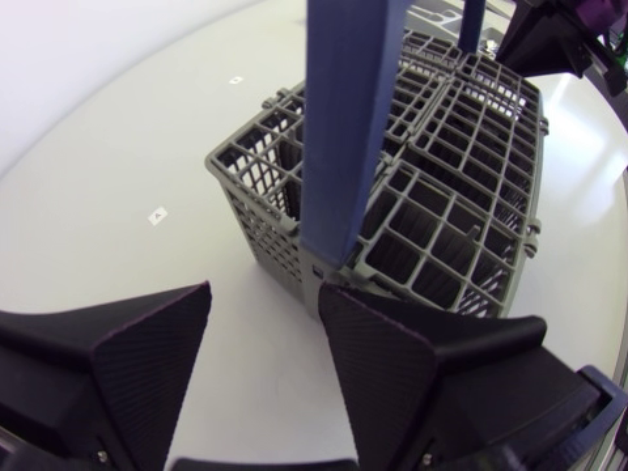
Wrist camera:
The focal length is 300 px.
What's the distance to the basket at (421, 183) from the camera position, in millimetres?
129 millimetres
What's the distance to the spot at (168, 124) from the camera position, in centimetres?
32.6 centimetres
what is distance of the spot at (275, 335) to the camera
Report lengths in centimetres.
20.7 centimetres
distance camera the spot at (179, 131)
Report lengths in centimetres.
31.7 centimetres
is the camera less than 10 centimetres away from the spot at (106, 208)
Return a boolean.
false
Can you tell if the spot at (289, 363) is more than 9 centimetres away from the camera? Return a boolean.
true
